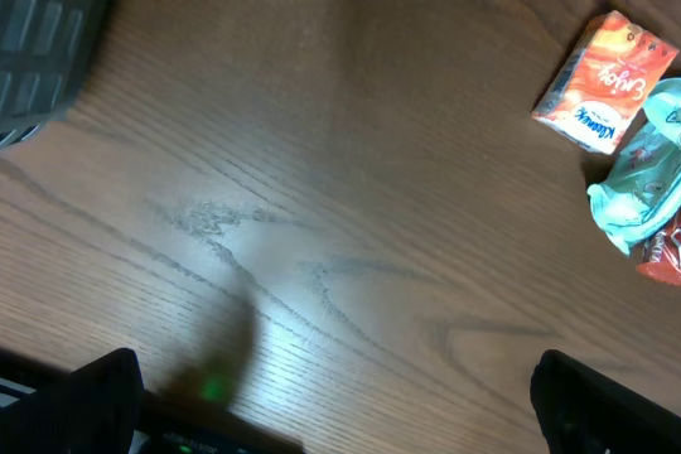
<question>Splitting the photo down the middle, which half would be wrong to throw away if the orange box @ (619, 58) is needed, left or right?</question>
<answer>right</answer>
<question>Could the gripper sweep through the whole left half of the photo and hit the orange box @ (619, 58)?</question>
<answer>no</answer>
